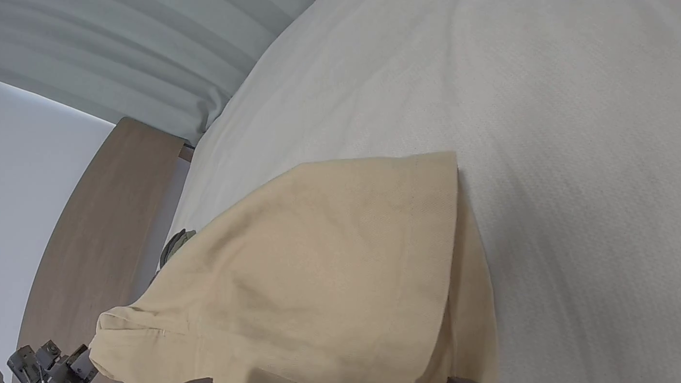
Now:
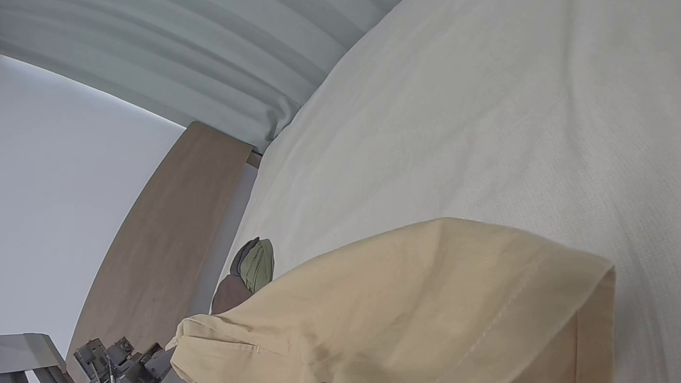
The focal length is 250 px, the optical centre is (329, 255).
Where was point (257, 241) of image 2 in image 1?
[183, 233]
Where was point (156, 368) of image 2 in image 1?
[82, 368]
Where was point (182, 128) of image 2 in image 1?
[112, 125]
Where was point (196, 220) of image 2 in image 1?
[128, 220]
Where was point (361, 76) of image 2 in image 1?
[283, 60]
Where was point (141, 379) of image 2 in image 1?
[69, 382]
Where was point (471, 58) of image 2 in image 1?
[371, 28]
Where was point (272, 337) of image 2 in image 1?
[175, 317]
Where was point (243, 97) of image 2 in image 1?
[173, 89]
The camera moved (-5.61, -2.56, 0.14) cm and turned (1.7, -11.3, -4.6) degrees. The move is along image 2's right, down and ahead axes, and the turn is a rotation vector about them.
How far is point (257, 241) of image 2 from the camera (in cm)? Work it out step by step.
In image 1: (183, 233)
Lens distortion: too large to triangulate
Depth ~ 63.0 cm
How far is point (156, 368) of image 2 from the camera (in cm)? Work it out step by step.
In image 1: (82, 368)
Lens distortion: too large to triangulate
Depth ~ 30.6 cm
